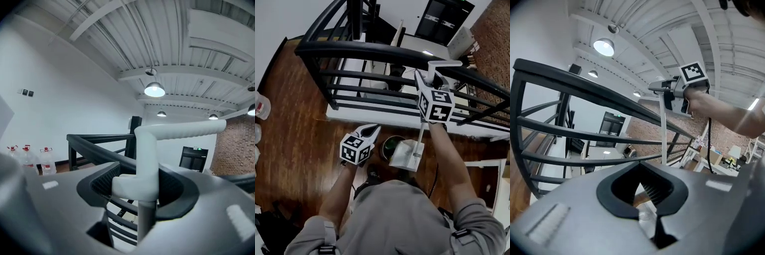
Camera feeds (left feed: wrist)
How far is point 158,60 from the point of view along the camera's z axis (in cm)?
154.7

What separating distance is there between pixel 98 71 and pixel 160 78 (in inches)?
83.44

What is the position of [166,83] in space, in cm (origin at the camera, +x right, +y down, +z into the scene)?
(150.2, -177.7, 249.2)

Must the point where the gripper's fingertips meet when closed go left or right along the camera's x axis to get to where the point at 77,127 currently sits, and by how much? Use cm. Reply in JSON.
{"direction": "left", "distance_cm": 124.9}

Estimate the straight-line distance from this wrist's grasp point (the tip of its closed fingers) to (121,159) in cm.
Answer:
17.7

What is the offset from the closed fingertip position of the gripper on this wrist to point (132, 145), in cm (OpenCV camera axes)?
(7.5, 27.2, 124.4)

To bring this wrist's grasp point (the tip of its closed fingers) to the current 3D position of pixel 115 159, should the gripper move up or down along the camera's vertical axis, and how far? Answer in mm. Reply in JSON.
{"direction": "down", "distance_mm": 69}

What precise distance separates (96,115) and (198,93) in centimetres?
417.0

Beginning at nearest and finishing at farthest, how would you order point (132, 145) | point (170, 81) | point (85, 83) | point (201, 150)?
point (132, 145), point (85, 83), point (170, 81), point (201, 150)

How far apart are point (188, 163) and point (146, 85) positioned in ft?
19.28

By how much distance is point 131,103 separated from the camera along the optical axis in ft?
11.93

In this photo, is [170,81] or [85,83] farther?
[170,81]

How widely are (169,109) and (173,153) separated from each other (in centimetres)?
320.3

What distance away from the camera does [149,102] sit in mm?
4911

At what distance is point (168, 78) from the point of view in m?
2.15

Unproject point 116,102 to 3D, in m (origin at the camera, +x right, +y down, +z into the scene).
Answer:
(-0.428, -0.914, 2.738)

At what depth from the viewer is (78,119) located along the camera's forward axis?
1712 millimetres

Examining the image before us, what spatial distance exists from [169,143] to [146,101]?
3391 mm

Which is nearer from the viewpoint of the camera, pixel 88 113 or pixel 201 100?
pixel 88 113

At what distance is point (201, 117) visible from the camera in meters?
3.62

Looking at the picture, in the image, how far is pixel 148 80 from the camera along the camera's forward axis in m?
2.61

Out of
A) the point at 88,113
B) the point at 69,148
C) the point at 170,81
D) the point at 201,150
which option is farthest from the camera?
the point at 201,150

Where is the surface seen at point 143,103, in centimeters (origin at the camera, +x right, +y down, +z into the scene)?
(104.4, -164.9, 488.4)

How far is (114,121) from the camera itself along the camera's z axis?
287.9cm

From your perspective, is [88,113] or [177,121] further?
[177,121]

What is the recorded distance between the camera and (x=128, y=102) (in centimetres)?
337.5

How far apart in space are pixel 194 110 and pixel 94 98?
5.85 metres
